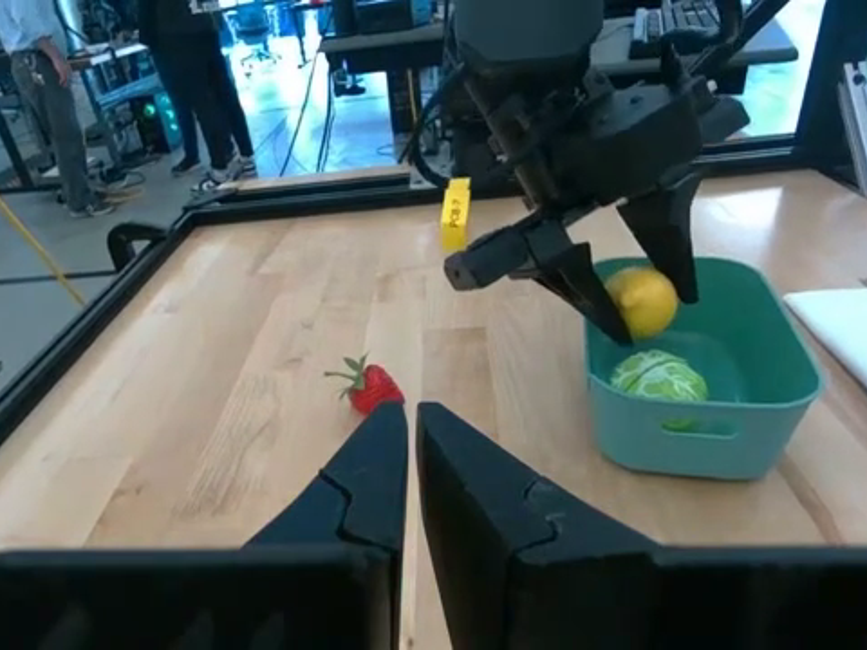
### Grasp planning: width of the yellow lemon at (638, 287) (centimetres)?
It measures about 3.1 cm.

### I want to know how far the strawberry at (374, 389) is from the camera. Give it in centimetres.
About 37.2 cm.

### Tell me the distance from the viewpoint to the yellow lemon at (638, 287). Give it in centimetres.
Approximately 33.2 cm.

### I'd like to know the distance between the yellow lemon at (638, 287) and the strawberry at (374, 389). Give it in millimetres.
Best guess: 166 mm.

